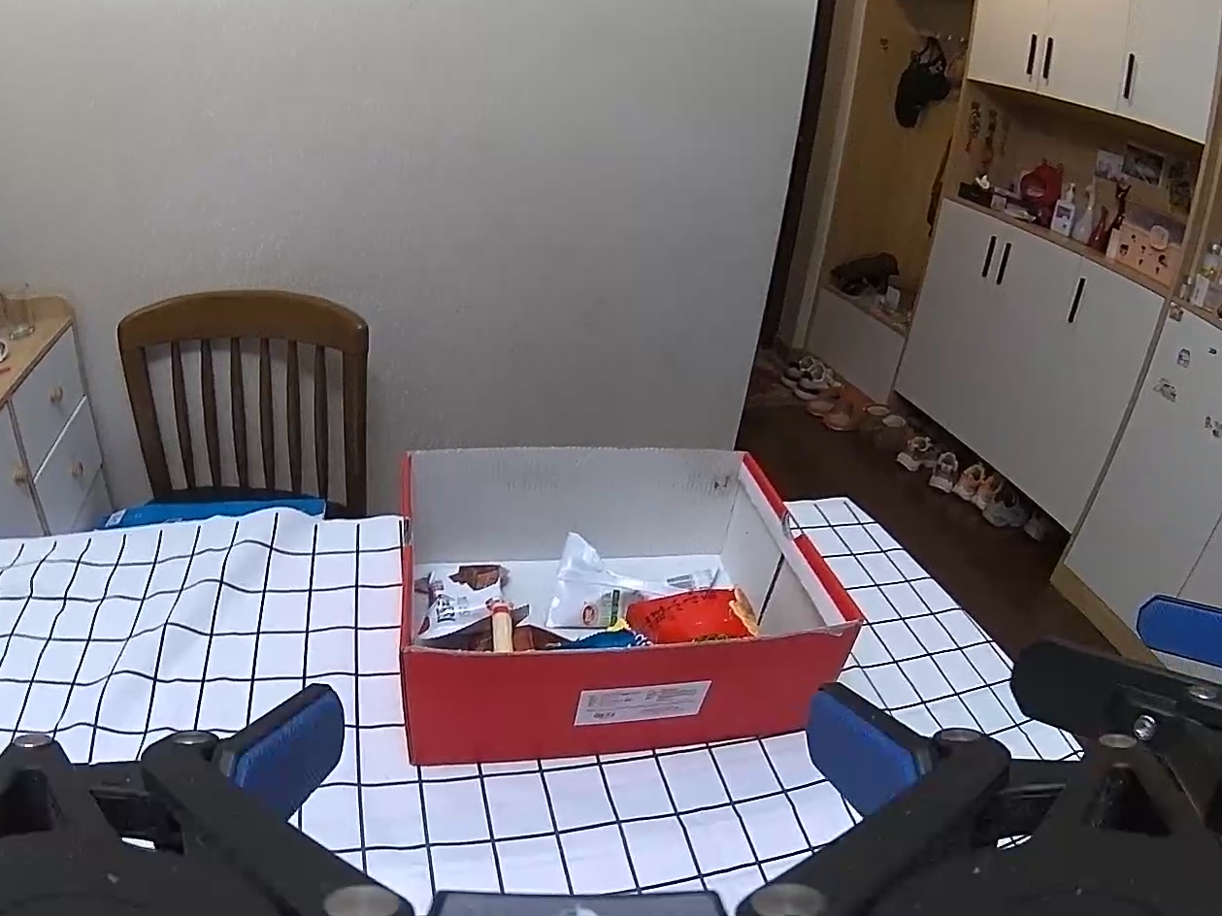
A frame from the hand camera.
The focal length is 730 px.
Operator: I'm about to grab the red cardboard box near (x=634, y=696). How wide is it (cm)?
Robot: 31.3 cm.
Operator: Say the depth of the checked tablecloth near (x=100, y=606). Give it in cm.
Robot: 49.3 cm.
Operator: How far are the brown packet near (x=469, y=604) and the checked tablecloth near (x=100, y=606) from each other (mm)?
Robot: 310 mm.
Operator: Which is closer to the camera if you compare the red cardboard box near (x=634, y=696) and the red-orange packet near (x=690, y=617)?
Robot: The red cardboard box.
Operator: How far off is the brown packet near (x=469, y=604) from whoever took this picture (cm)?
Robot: 49.9 cm.
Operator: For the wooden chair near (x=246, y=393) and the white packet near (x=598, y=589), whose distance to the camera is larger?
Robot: The wooden chair.
